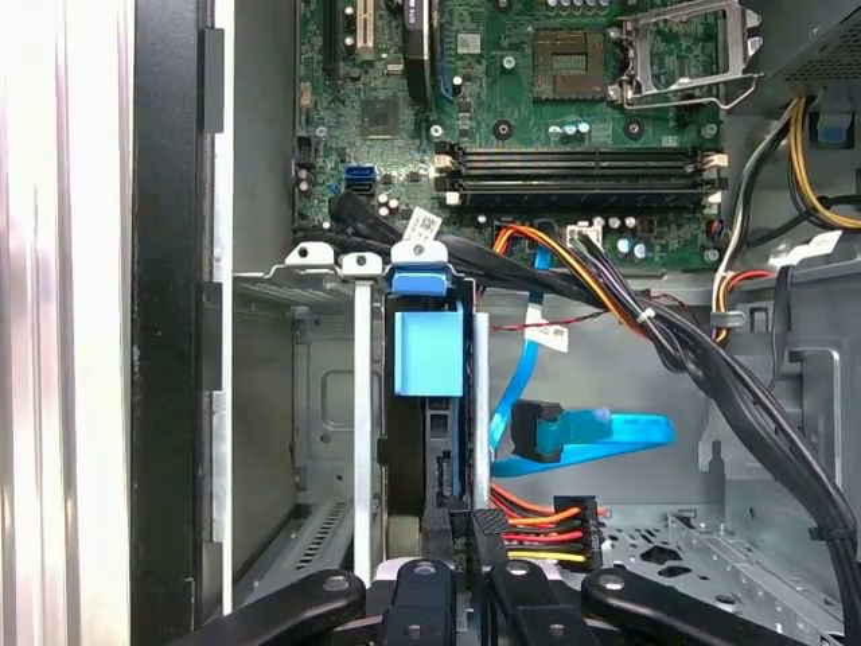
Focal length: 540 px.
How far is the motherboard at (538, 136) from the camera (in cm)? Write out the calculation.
Physical size ≈ 24.4 cm
Endpoints: (297, 136), (720, 136)
Size in pixels = 720 − 297 = 423 px
Depth = focal length × physical size ÷ size in pixels = 540 × 24.4 ÷ 423 = 31.1 cm
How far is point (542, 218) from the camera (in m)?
0.30
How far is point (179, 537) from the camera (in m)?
0.15
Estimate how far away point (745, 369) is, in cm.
23.2
